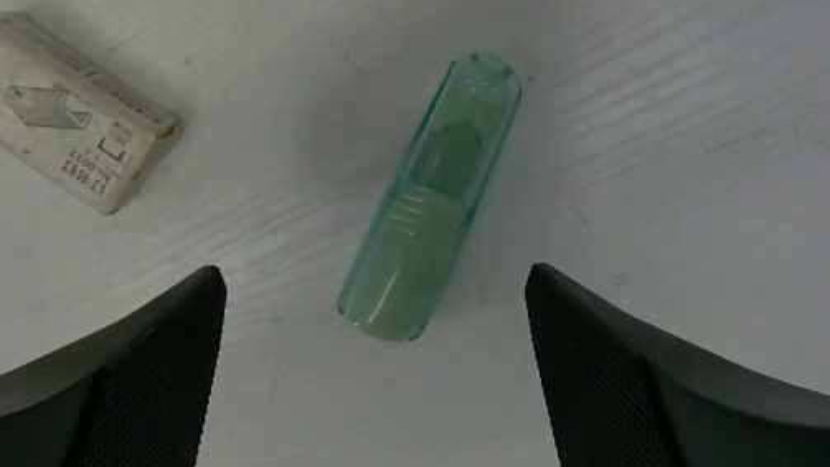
Measured along its longest side, the mint marker at (431, 198) is about 8.6 cm.
The mint marker at (431, 198) measures 2.4 cm across.
